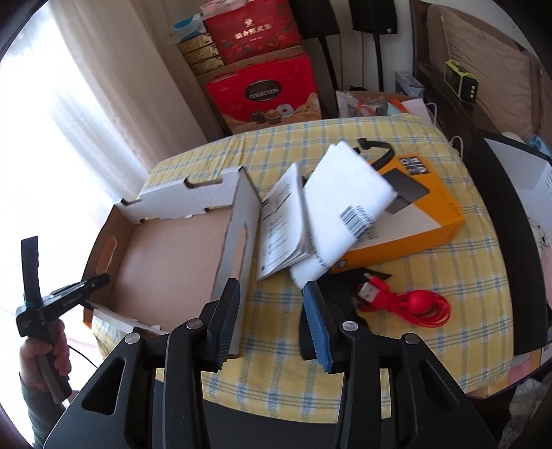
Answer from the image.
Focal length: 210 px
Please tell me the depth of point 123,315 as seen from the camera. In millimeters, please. 230mm
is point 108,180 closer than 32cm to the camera No
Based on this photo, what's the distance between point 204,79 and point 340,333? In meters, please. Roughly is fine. 0.83m
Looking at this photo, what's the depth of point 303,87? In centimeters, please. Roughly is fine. 54cm
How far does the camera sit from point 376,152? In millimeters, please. 262mm
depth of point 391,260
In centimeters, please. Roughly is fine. 18cm
